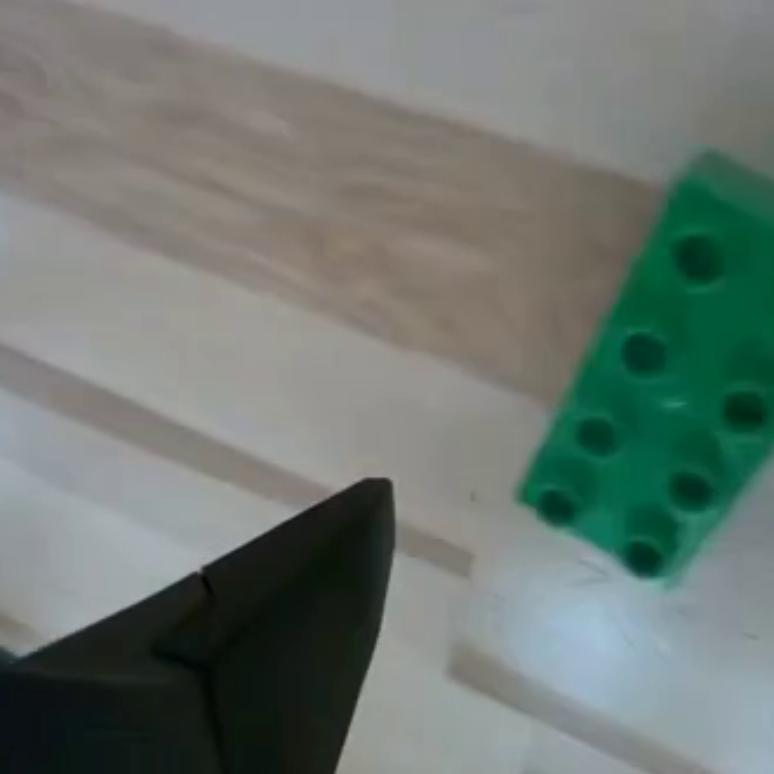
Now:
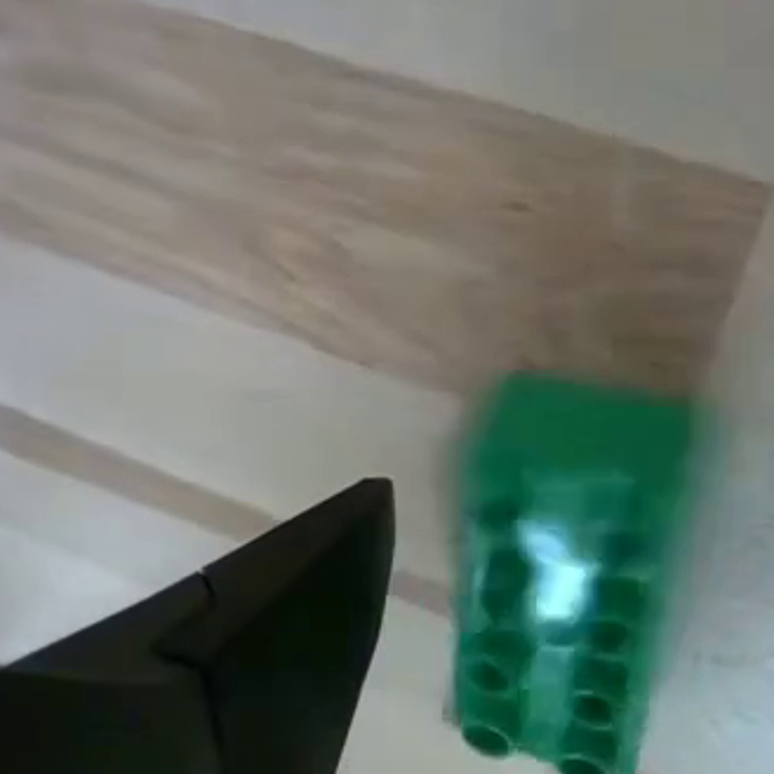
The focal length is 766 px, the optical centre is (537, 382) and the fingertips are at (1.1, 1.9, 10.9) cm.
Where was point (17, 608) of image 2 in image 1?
[78, 574]
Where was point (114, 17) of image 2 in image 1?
[231, 73]
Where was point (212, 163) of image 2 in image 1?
[292, 183]
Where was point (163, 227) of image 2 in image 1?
[246, 232]
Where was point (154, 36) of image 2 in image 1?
[260, 86]
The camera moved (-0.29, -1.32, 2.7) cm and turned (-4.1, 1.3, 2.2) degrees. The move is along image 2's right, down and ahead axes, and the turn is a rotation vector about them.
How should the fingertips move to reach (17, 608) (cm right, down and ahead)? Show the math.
In image 1: (78, 574)
Lens distortion: small
Corrected for the turn = (78, 574) rotated by (4.1, -1.3, -2.2) degrees = (68, 537)
Shift in y = 537 - 608 = -71 px
Pixels from centre = 537 - 382 = 155 px
Depth = (focal length * move down - pixels from centre * move ahead) / shift = (766 * (-1.32) - 155 * 2.7) / (-71) = (-1011.12 - 418.5) / (-71) = -1429.62 / (-71) = 20.1 cm
Right of the camera: about -13.8 cm
Down from the camera: about 6.0 cm
From the fingertips = (right, down, depth) - fingertips = (-13.8, 6.0, 20.1) - (1.1, 1.9, 10.9) = (-14.9, 4.1, 9.2) cm
Between the fingers? no
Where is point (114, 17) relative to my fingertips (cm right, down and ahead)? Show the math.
In image 1: (231, 73)
Lens distortion: small
Corrected for the turn = (231, 73) rotated by (4.1, -1.3, -2.2) degrees = (187, 17)
Shift in x = 187 - 114 = 73 px
Pixels from centre = 187 - 537 = -350 px
Depth = (focal length * move right - pixels from centre * move ahead) / shift = (766 * (-0.29) - (-350) * 2.7) / 73 = (-222.14 - (-945)) / 73 = 722.86 / 73 = 9.9 cm
Right of the camera = (x - centre x) * depth / focal length = (114 - 537) * 9.9 / 766 = -5.5 cm
Down from the camera = (y - centre y) * depth / focal length = (17 - 382) * 9.9 / 766 = -4.7 cm
From the fingertips = (right, down, depth) - fingertips = (-5.5, -4.7, 9.9) - (1.1, 1.9, 10.9) = (-6.6, -6.6, -1.0) cm
Between the fingers? no
